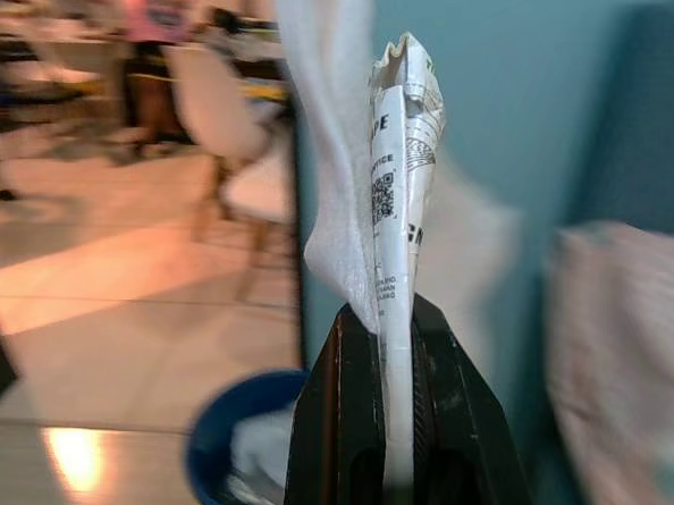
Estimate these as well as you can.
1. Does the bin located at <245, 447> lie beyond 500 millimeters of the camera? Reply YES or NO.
YES
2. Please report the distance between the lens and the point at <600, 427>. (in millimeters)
about 560 millimeters
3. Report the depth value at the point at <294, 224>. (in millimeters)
about 782 millimeters
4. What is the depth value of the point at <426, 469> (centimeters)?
about 6.9 centimeters
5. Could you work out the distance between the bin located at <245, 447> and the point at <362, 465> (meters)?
about 0.894 meters
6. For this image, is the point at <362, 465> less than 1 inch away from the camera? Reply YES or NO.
NO
